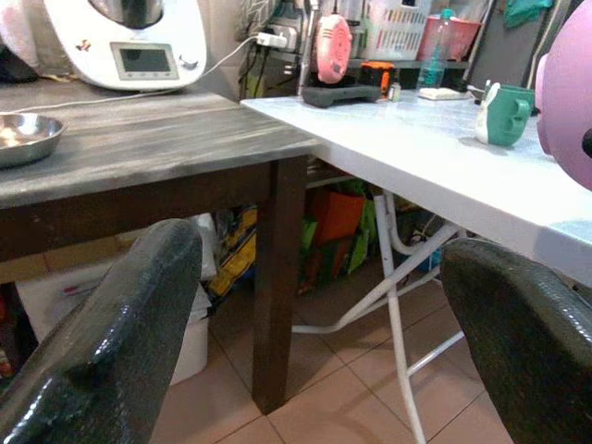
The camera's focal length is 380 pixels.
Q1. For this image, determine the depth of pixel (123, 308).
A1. 2.4in

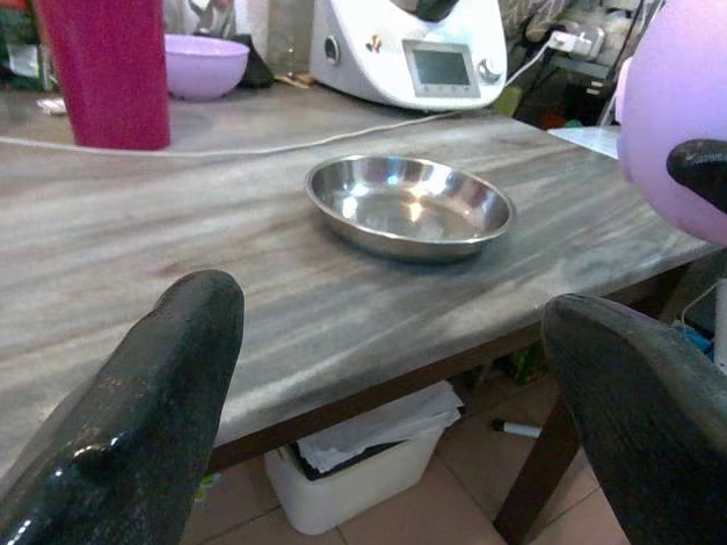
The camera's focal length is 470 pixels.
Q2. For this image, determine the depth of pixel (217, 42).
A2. 25.6in

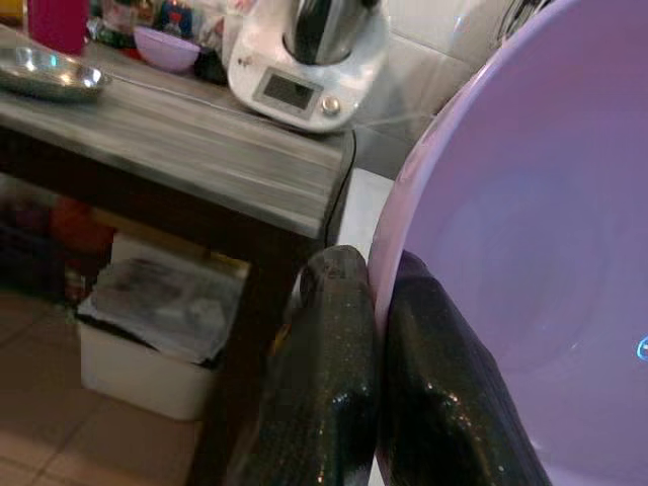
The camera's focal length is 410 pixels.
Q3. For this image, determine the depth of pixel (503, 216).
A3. 4.9in

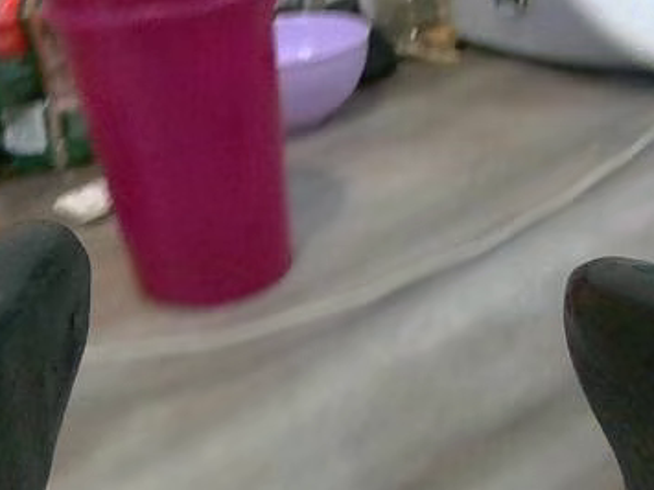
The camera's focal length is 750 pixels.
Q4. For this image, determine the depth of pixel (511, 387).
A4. 11.6in

